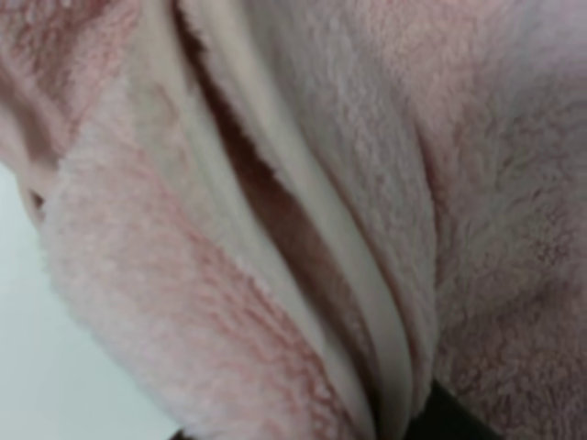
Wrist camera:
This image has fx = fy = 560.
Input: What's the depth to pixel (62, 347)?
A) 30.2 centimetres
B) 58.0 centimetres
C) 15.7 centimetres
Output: C) 15.7 centimetres
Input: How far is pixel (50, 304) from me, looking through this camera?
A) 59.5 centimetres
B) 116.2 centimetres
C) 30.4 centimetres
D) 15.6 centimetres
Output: D) 15.6 centimetres
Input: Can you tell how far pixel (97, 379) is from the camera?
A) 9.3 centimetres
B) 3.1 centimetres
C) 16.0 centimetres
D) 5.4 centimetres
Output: C) 16.0 centimetres
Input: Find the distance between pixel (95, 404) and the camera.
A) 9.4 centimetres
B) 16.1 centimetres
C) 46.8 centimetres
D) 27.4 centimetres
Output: B) 16.1 centimetres
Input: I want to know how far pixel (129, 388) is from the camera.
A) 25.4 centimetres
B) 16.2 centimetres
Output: B) 16.2 centimetres
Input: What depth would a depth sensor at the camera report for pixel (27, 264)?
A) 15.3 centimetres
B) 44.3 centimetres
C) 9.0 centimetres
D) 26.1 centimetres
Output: A) 15.3 centimetres
